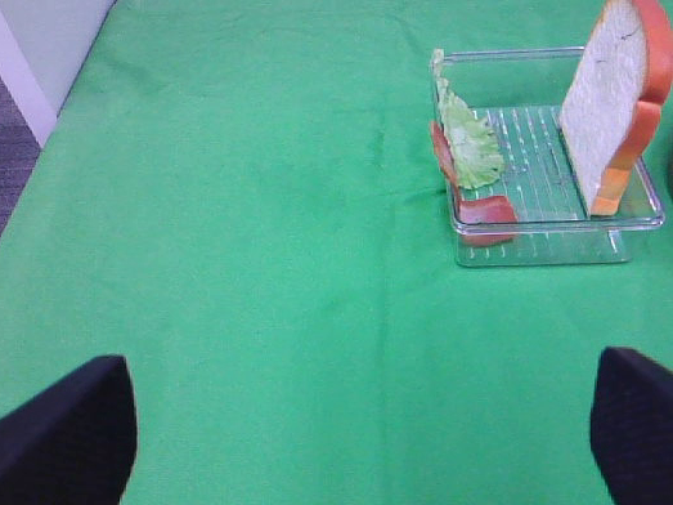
Q: Q: distance between pixel x=391, y=445 and pixel x=164, y=5?
[A] 526 mm [B] 792 mm [C] 1193 mm [D] 1795 mm
A: [A] 526 mm
Q: Check whether pixel x=102, y=138 lies at a greater depth than pixel x=493, y=457.
[A] No [B] Yes
A: [B] Yes
Q: distance from camera to pixel x=164, y=5?
[A] 1015 mm [B] 1527 mm [C] 448 mm [D] 675 mm
A: [D] 675 mm
Q: Work out whether pixel x=602, y=16 or pixel x=462, y=457 is the more distant one.
[A] pixel x=462, y=457 [B] pixel x=602, y=16
A: [B] pixel x=602, y=16
Q: Give an estimate of the distance between pixel x=102, y=138 and pixel x=602, y=16.
[A] 1493 mm [B] 2859 mm [C] 407 mm [D] 780 mm
A: [C] 407 mm
Q: Pixel x=391, y=445 is how far from the camera?
[A] 82 mm [B] 368 mm [C] 39 mm [D] 174 mm
A: [B] 368 mm
Q: What distance is pixel x=245, y=374 from the camera at?
[A] 402 mm [B] 829 mm
A: [A] 402 mm
Q: Estimate, in the real 3D scene, the distance from pixel x=245, y=374 to pixel x=462, y=457.
[A] 212 mm [B] 140 mm
A: [B] 140 mm
